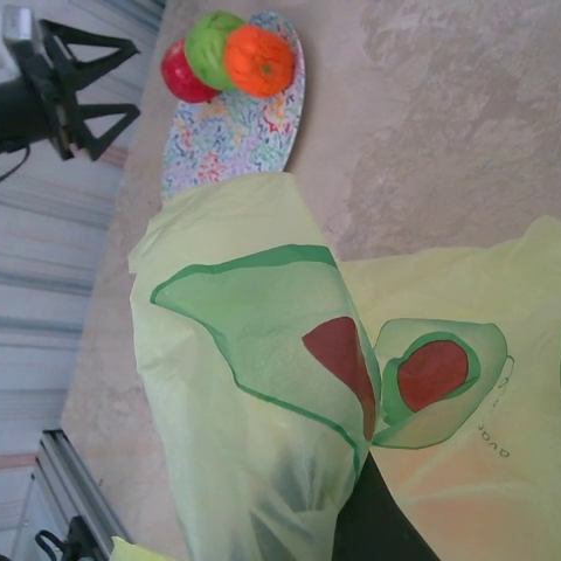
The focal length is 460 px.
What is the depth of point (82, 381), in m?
0.68
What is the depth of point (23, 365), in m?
0.72
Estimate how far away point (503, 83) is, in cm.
28.3
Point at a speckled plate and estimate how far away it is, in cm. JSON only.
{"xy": [235, 134], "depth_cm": 48.0}
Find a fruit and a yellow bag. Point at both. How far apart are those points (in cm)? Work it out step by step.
Fruit: pixel (258, 59), depth: about 39.3 cm
Yellow bag: pixel (513, 392), depth: about 24.1 cm
Difference across the image: about 29.2 cm
Depth difference = 39.3 - 24.1 = 15.2 cm
Total distance = sqrt(difference across the image^2 + depth difference^2) = sqrt(29.2^2 + 15.2^2) = 32.9 cm
